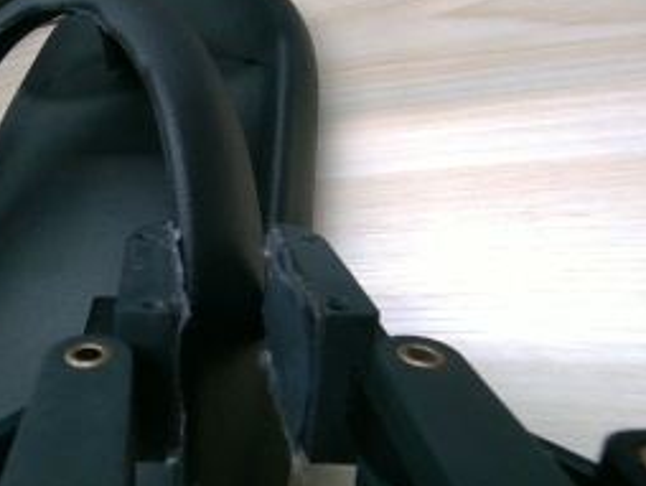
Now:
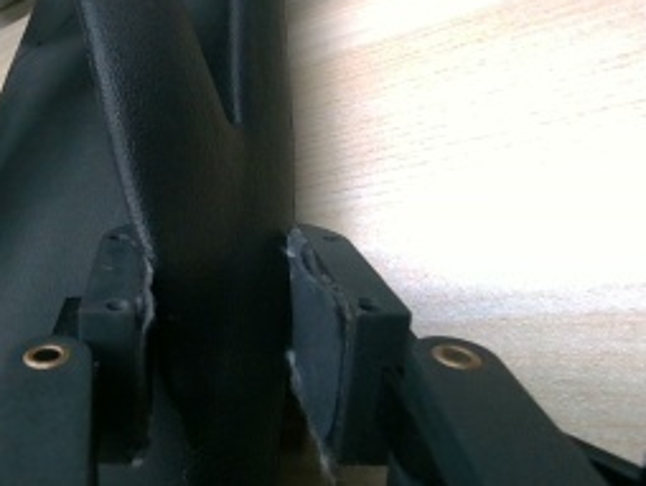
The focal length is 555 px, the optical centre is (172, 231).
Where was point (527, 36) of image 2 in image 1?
[427, 206]
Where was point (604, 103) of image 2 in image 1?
[479, 282]
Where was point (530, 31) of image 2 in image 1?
[429, 201]
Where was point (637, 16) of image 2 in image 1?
[510, 209]
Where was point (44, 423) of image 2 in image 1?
on the gripper
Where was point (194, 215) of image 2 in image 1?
moved
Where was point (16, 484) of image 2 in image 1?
on the gripper
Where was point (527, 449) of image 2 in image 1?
on the gripper
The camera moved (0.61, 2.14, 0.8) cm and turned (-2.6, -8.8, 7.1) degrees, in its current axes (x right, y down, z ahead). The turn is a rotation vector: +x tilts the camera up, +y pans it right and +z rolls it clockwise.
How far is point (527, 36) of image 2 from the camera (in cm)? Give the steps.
In image 1: (427, 206)
Lens distortion: small
Corrected for the turn = (427, 206) rotated by (2.6, 8.8, -7.1) degrees = (533, 137)
Parallax in y = 137 − 36 = 101 px
Pixels from centre = 137 − 231 = -94 px
Depth = (focal length × move down − pixels from centre × move ahead) / parallax = (555 × 2.14 − (-94) × 0.8) / 101 = (1187.7 − (-75.2)) / 101 = 1262.9 / 101 = 12.5 cm
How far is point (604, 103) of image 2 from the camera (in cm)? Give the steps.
In image 1: (479, 282)
Lens distortion: small
Corrected for the turn = (479, 282) rotated by (2.6, 8.8, -7.1) degrees = (604, 213)
Parallax in y = 213 − 103 = 110 px
Pixels from centre = 213 − 231 = -18 px
Depth = (focal length × move down − pixels from centre × move ahead) / parallax = (555 × 2.14 − (-18) × 0.8) / 110 = (1187.7 − (-14.4)) / 110 = 1202.1 / 110 = 10.9 cm
